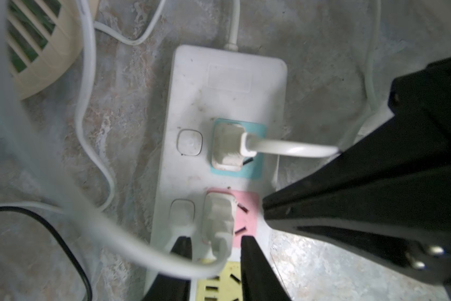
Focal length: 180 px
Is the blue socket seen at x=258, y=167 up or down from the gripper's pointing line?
up
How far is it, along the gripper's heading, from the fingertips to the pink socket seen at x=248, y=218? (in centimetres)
~2.0 cm
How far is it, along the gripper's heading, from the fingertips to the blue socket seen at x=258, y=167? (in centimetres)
~3.4 cm
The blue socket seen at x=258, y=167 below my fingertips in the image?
no
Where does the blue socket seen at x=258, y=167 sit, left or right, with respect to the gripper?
right
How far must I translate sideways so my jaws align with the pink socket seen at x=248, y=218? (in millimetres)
right 20 mm
